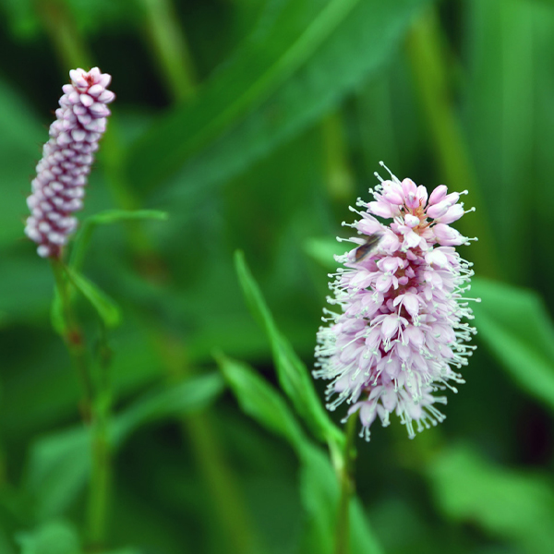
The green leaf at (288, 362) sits 25 cm from the camera.
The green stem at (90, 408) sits 27 cm from the camera.
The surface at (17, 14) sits 36 cm from the camera.
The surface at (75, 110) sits 21 cm from the camera.
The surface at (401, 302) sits 22 cm from the camera.
